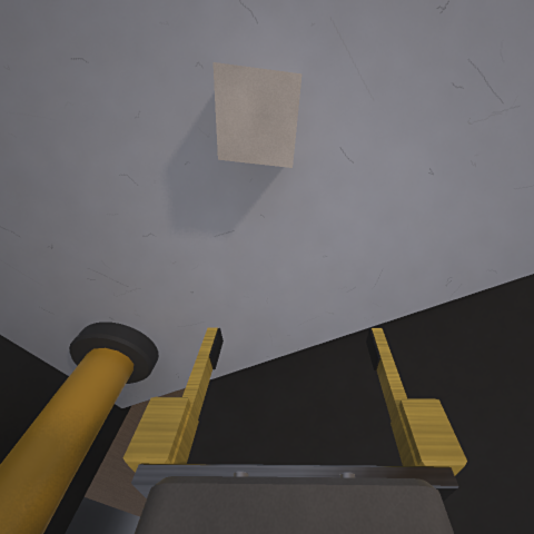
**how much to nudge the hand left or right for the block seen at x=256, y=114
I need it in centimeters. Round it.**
left: 2 cm

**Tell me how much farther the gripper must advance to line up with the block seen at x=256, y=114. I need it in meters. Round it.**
0.07 m

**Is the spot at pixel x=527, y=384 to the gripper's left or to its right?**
right

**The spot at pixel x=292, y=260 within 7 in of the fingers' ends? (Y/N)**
Y

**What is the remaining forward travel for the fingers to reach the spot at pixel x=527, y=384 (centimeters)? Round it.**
8 cm

